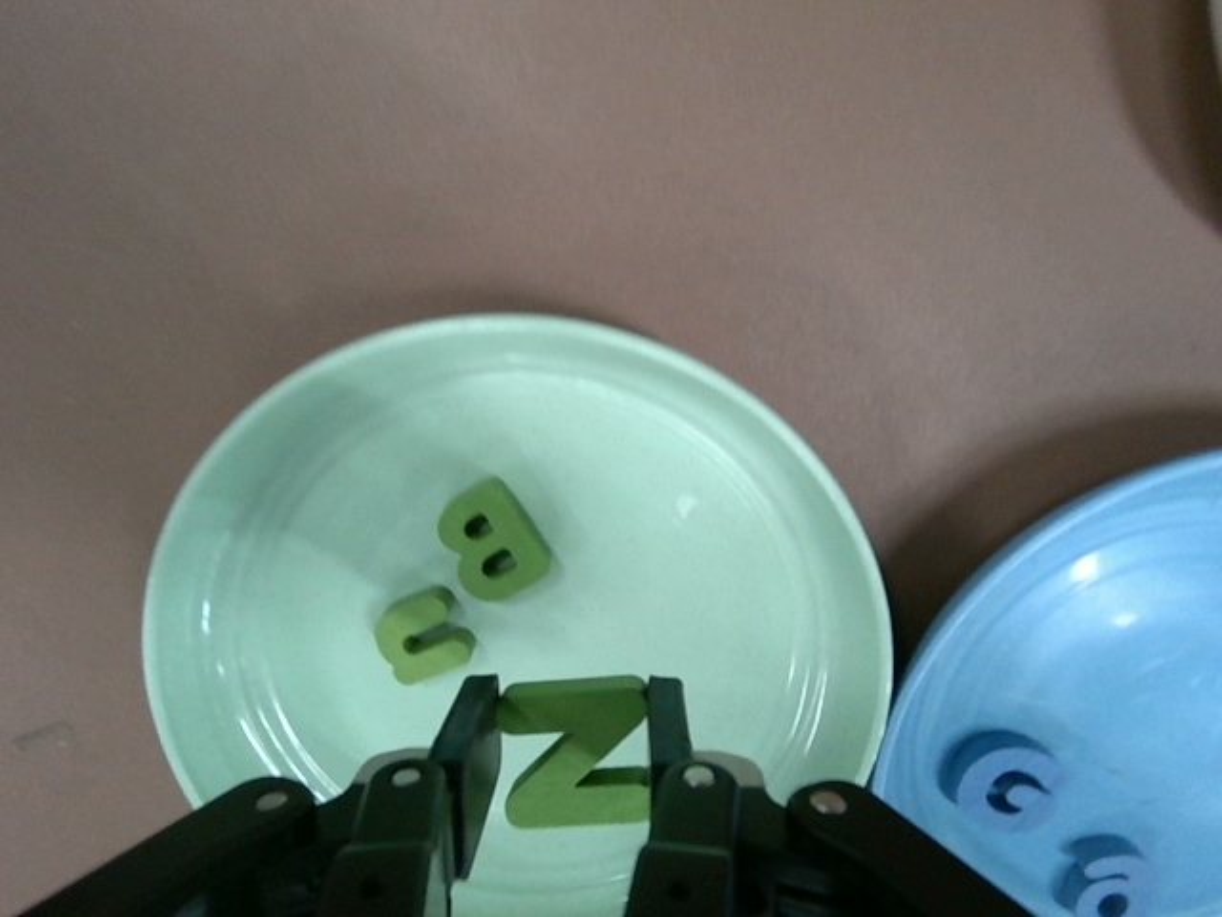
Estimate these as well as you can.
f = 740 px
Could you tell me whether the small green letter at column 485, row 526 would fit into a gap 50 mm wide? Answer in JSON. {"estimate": true}
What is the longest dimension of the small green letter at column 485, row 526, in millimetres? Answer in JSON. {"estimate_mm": 31}
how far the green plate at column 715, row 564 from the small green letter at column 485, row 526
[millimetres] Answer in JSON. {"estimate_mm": 65}
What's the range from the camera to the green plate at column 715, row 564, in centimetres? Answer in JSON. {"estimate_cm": 21.0}
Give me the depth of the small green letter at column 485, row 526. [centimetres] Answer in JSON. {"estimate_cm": 20.4}
